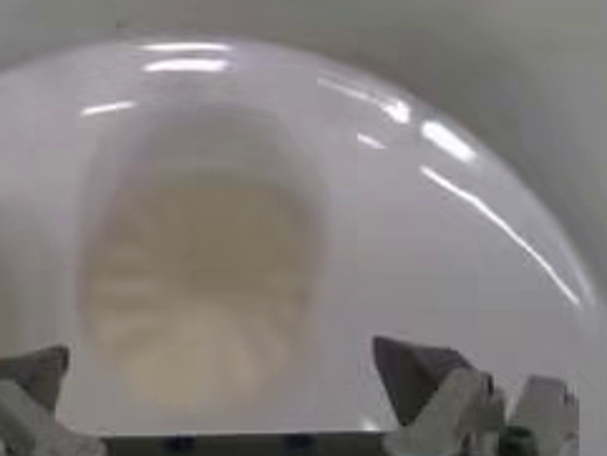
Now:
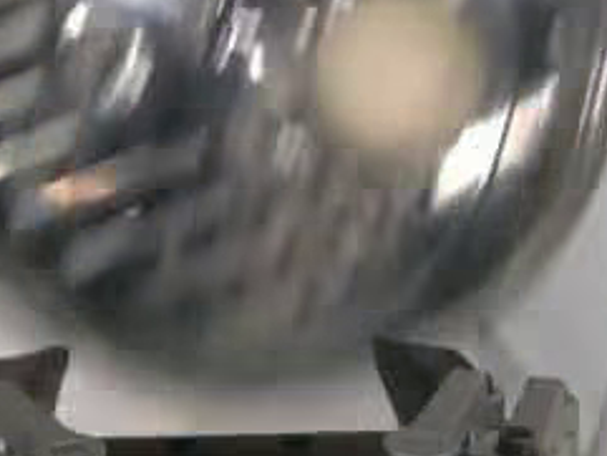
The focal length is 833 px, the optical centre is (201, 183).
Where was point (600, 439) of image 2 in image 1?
out of view
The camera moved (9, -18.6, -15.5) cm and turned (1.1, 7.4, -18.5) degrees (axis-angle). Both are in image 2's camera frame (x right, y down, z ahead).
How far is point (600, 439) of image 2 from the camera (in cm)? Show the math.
Match in image 1: out of view, so can't triangulate
Estimated depth ≈ 54.0 cm
